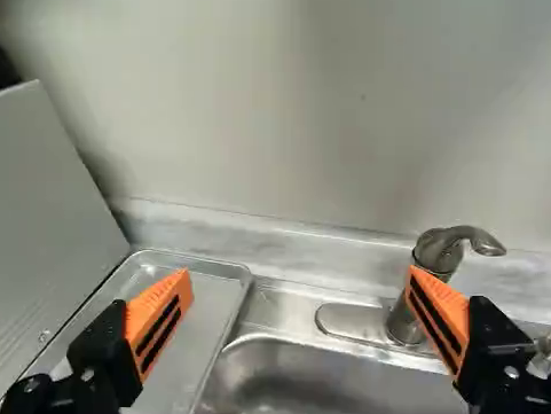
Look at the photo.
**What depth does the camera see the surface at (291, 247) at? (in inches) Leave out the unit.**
18.4

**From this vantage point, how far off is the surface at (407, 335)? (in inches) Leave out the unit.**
13.9

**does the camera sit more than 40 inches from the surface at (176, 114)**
no

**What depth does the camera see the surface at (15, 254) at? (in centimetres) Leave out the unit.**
34.4

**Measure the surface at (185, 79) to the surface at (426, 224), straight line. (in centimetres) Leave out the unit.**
39.9

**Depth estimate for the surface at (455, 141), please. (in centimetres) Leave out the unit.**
32.2

